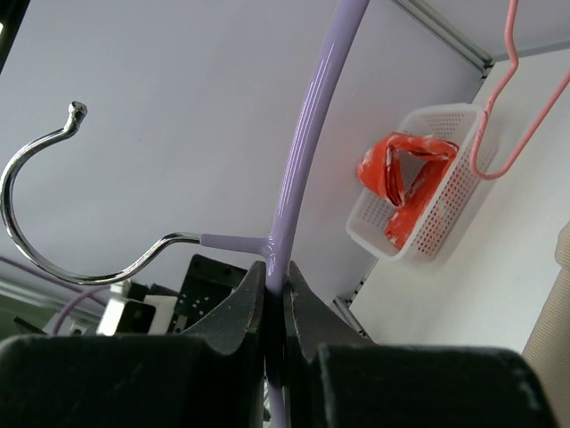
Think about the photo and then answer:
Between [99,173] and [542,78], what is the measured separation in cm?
94.7

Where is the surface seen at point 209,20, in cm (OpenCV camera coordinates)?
(-16.1, -42.1, 74.0)

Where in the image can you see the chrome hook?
(8, 198)

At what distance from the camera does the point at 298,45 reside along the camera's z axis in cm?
79.2

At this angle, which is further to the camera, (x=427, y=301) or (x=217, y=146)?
(x=217, y=146)

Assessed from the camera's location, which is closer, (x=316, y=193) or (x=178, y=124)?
(x=178, y=124)

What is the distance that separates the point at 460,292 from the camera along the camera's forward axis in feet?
2.077

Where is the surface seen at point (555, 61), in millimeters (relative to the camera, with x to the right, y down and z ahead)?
(527, -304, 673)

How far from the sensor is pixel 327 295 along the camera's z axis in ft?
3.276

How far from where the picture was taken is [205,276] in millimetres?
337

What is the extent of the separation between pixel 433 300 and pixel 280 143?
0.486 metres

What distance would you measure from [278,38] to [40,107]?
0.526m

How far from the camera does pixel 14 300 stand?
79.0cm

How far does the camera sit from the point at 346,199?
3.046 feet

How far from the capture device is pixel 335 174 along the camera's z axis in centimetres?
90.2

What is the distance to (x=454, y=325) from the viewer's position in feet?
2.017

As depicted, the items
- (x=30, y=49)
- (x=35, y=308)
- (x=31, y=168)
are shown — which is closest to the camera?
(x=30, y=49)

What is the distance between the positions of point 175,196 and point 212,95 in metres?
0.248
